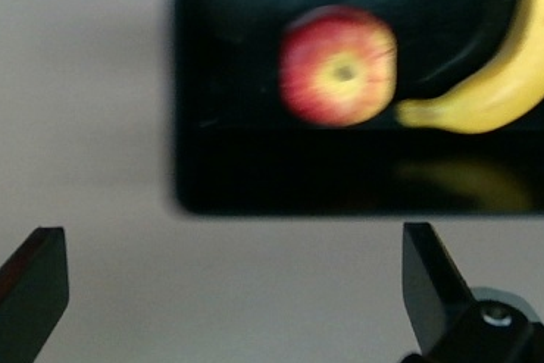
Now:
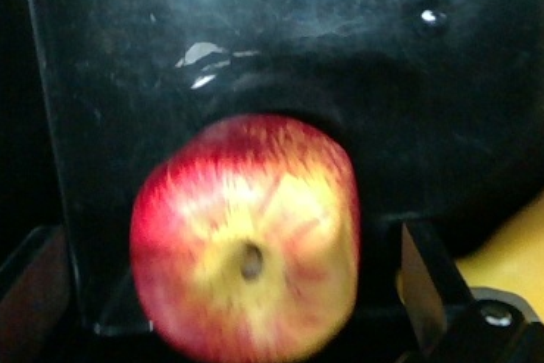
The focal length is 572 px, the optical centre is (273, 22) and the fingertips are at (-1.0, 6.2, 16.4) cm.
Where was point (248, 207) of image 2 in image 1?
[352, 45]
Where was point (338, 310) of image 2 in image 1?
[383, 100]
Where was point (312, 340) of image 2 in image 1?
[368, 113]
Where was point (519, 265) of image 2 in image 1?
[463, 100]
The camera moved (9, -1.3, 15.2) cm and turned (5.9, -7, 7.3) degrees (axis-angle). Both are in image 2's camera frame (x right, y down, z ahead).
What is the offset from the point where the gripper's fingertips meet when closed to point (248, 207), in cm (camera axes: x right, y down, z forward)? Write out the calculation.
In image 1: (352, 45)
Lens distortion: small
Corrected for the turn = (352, 45) rotated by (-5.9, 7, -7.3) degrees = (432, 91)
Disparity in x = 432 − 248 = 184 px
Pixels from centre = 432 − 273 = 159 px
Depth = (focal length × move right − pixels from centre × move ahead) / disparity = (572 × 9 − 159 × 15.2) / 184 = (5148 − 2416.8) / 184 = 2731.2 / 184 = 14.8 cm
Right of the camera = (x − centre x) × depth / focal length = (248 − 273) × 14.8 / 572 = -0.6 cm
Down from the camera = (y − centre y) × depth / focal length = (207 − 22) × 14.8 / 572 = 4.8 cm
From the fingertips = (right, down, depth) − fingertips = (-0.6, 4.8, 14.8) − (-1.0, 6.2, 16.4) = (0.4, -1.4, -1.6) cm
Between the fingers? maybe
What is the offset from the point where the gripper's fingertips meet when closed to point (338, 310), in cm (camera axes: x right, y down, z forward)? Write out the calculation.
In image 1: (383, 100)
Lens distortion: small
Corrected for the turn = (383, 100) rotated by (-5.9, 7, -7.3) degrees = (474, 145)
Disparity in y = 145 − 310 = -165 px
Pixels from centre = 145 − 22 = 123 px
Depth = (focal length × move down − pixels from centre × move ahead) / disparity = (572 × (-1.3) − 123 × 15.2) / (-165) = (-743.6 − 1869.6) / (-165) = -2613.2 / (-165) = 15.8 cm
Right of the camera = (x − centre x) × depth / focal length = (338 − 273) × 15.8 / 572 = 1.8 cm
Down from the camera = (y − centre y) × depth / focal length = (310 − 22) × 15.8 / 572 = 8.0 cm
From the fingertips = (right, down, depth) − fingertips = (1.8, 8.0, 15.8) − (-1.0, 6.2, 16.4) = (2.8, 1.8, -0.6) cm
Between the fingers? no
